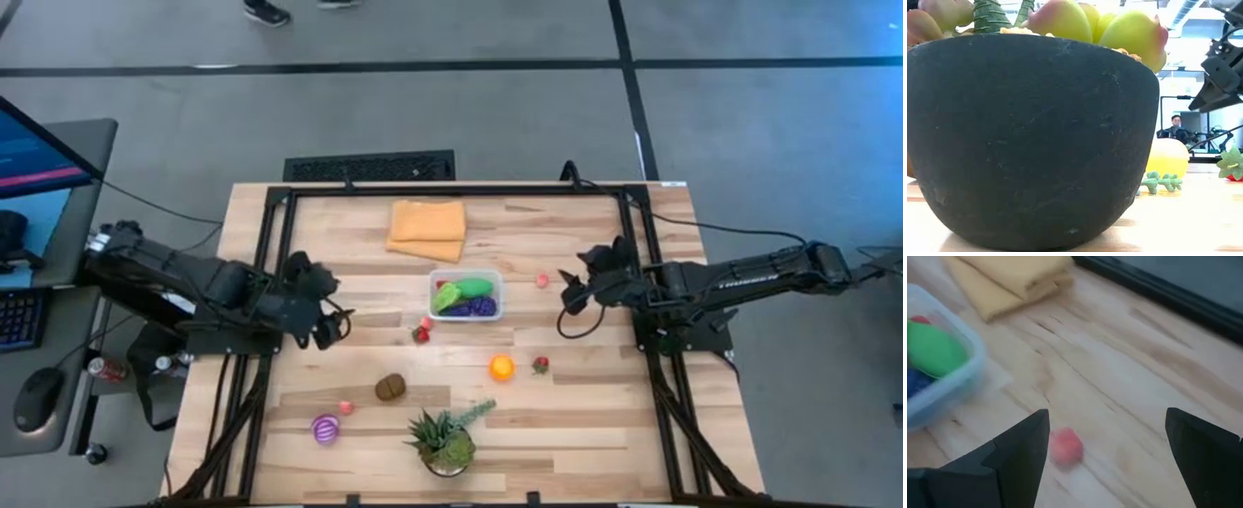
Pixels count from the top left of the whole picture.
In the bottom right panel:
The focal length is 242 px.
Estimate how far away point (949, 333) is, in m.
0.258
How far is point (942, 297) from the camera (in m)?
0.357
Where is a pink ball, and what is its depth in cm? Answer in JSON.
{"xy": [1066, 446], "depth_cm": 20.3}
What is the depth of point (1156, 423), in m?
0.241
